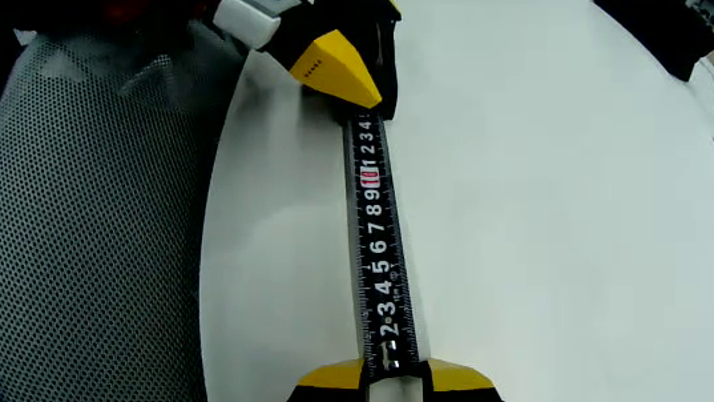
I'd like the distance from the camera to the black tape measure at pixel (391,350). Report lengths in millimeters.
115

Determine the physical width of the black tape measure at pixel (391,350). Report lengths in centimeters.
2

